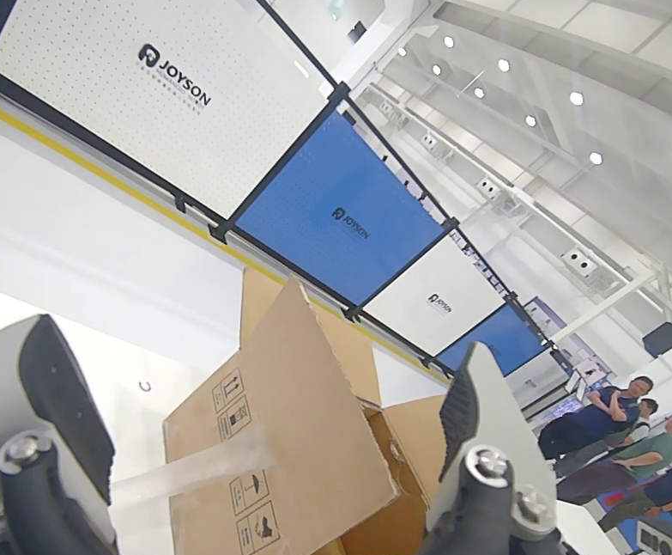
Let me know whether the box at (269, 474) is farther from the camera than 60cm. Nope
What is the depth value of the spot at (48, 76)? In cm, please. Estimated at 176.5cm.
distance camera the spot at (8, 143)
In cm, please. Around 158.5cm.
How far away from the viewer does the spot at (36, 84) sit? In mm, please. 1761mm from the camera.
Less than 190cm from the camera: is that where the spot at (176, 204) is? Nope
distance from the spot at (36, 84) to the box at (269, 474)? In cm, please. Close to 222.6cm.
